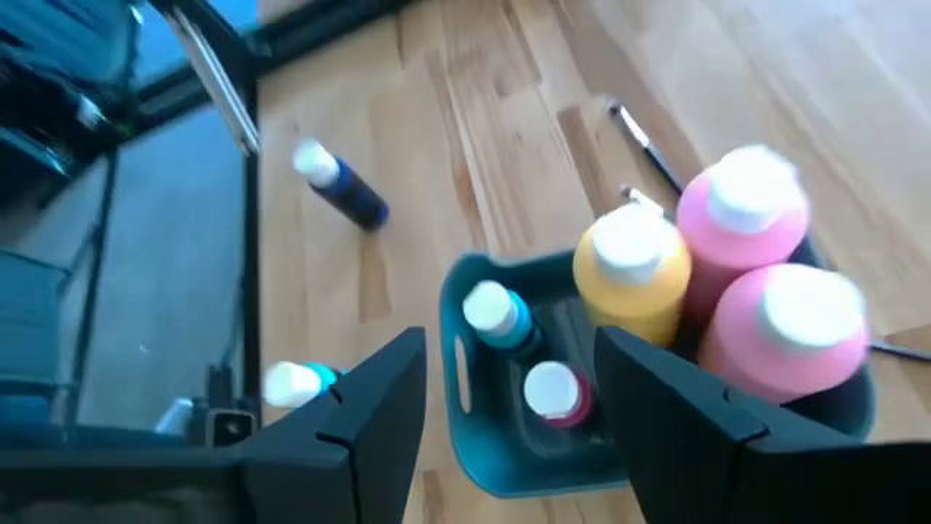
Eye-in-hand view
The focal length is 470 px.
If y counts upward from the bottom of the image, does min(y of the white cap seen at column 754, row 176, y of the yellow bottle seen at column 632, row 261) equal the y of the white cap seen at column 754, row 176?
Answer:
no
Suppose the picture is rotated 270 degrees clockwise. Is the yellow bottle seen at column 632, row 261 then in the top or bottom half?
Answer:
top
Suppose the left side of the image were blacked out. Would the yellow bottle seen at column 632, row 261 be hidden?
Answer:
no
